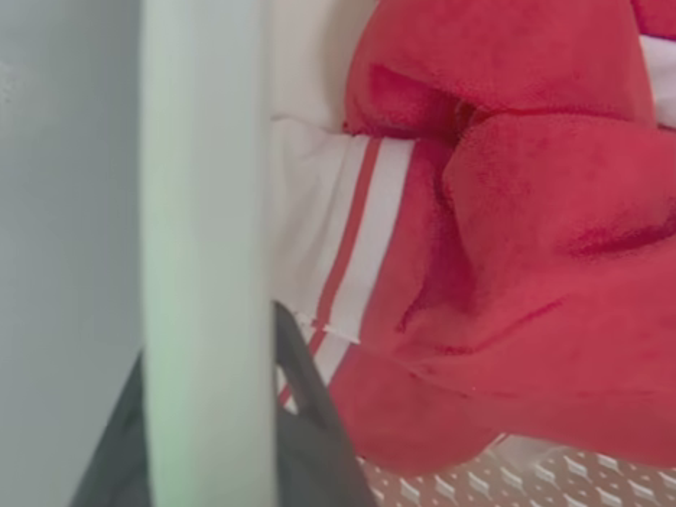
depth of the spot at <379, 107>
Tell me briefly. 23.7cm, roughly.
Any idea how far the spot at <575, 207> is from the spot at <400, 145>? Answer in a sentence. I'd say 5.6cm.
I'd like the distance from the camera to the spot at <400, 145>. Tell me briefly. Roughly 22.6cm.
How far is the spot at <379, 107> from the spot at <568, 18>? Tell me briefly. 6.0cm or so.
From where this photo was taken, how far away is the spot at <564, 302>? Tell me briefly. Depth: 19.8cm.
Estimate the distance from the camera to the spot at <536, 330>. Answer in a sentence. The spot at <536, 330> sits about 20.0cm away.
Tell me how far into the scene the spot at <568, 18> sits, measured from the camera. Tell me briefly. About 21.5cm from the camera.
